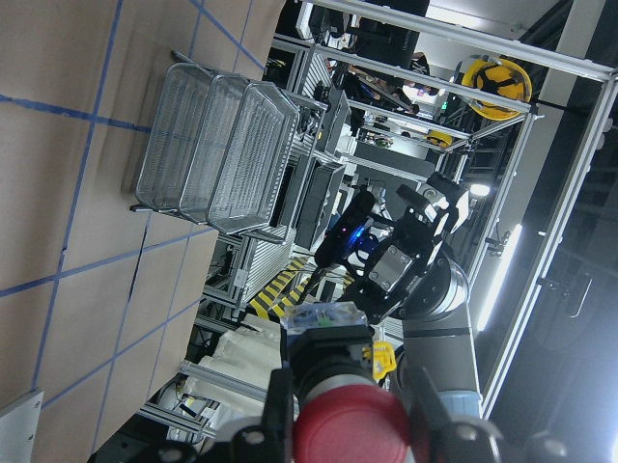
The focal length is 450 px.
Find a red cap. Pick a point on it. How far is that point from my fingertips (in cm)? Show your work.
Where the fingertips would meet: pixel (346, 393), depth ≈ 16.0 cm
Red cap: pixel (354, 423), depth ≈ 12.8 cm
Forward = object depth − fingertip depth = 12.8 − 16.0 = -3.2 cm
Right of the fingertips ≈ 0.0 cm
Down from the fingertips ≈ -0.3 cm
Straight-line distance = √(forward² + right² + down²) = √((-3.2)² + 0.0² + (-0.3)²) = 3.2 cm
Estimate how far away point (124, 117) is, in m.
0.69
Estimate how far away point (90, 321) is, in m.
0.80
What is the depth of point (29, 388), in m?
0.68
